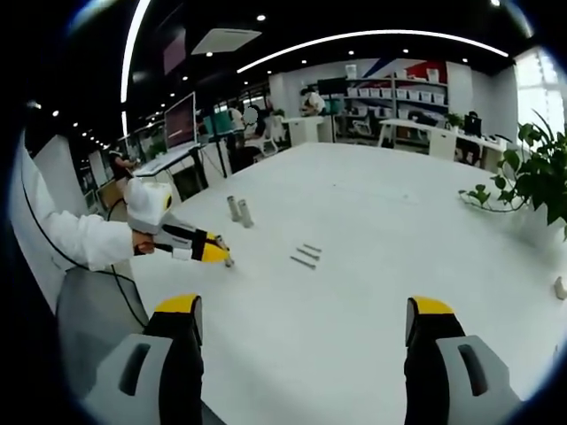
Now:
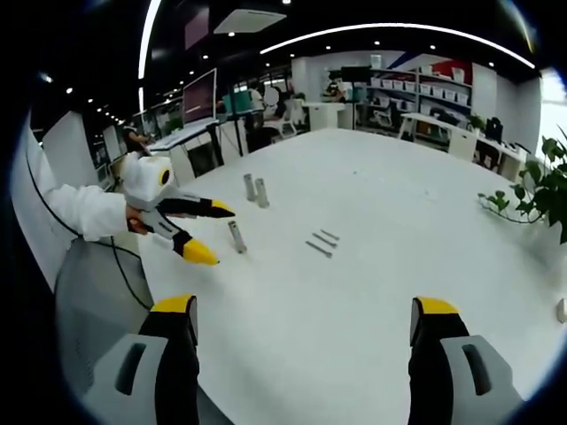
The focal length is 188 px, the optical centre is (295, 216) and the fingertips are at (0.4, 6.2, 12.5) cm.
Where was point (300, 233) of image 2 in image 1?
[285, 248]
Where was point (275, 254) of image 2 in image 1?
[262, 270]
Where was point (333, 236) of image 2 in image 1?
[315, 248]
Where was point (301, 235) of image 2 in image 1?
[286, 250]
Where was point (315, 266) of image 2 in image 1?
[301, 280]
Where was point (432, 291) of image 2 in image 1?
[425, 291]
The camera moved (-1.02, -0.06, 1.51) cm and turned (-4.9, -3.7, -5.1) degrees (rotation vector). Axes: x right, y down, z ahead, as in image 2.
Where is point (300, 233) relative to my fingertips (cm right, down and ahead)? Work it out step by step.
In image 1: (285, 248)
Lens distortion: small
Without the rotation = (285, 248) rotated by (4.9, 3.7, 5.1) degrees = (295, 231)
Shift in x = 295 - 300 = -5 px, too small to triangulate
Depth ~ 34.4 cm
Right of the camera = (x - centre x) * depth / focal length = (300 - 295) * 34.4 / 188 = 0.9 cm
Down from the camera = (y - centre y) * depth / focal length = (233 - 216) * 34.4 / 188 = 3.1 cm
From the fingertips = (right, down, depth) - fingertips = (0.9, 3.1, 34.4) - (0.4, 6.2, 12.5) = (0.5, -3.1, 21.9) cm
Is that point where the fingertips would close? no
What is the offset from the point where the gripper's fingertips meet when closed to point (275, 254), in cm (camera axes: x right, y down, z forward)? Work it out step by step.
In image 1: (262, 270)
Lens distortion: small
Without the rotation = (262, 270) rotated by (4.9, 3.7, 5.1) degrees = (271, 250)
Shift in x = 271 - 275 = -4 px, too small to triangulate
Depth ~ 30.9 cm
Right of the camera ~ -3.4 cm
Down from the camera ~ 6.4 cm
From the fingertips = (right, down, depth) - fingertips = (-3.4, 6.4, 30.9) - (0.4, 6.2, 12.5) = (-3.8, 0.2, 18.4) cm
Is that point where the fingertips would close? no
